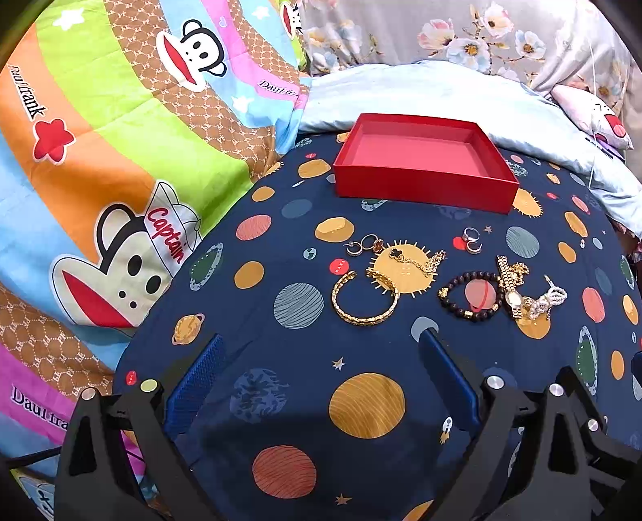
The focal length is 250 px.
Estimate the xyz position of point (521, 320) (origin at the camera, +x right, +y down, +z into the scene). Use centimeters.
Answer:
(18.9, 5.6, 17.3)

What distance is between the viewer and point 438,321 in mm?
195

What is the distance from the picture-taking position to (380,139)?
43.8cm

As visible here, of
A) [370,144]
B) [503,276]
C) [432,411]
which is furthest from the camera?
[370,144]

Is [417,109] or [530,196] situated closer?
[530,196]

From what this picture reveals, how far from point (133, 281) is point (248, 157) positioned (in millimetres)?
276

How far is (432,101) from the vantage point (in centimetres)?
50.6

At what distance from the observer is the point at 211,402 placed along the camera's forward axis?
0.173 metres

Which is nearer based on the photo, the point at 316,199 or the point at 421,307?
the point at 421,307

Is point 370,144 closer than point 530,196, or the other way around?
point 530,196

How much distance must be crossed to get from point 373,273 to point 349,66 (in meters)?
1.216

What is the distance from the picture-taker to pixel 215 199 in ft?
1.103

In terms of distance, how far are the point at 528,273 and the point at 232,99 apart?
0.628 metres

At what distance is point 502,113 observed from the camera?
46.2cm

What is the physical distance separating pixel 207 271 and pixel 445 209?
0.299 metres

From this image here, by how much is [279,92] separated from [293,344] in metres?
0.614

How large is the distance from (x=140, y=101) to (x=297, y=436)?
19.31 inches

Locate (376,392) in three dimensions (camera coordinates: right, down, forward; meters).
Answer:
(0.041, 0.098, 0.163)

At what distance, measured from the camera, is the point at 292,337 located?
208 mm

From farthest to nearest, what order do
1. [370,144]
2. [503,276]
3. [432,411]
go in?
[370,144] > [503,276] > [432,411]

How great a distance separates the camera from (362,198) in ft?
1.041

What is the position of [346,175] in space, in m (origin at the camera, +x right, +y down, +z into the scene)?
(0.031, -0.106, 0.297)

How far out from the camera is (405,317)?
20.4cm
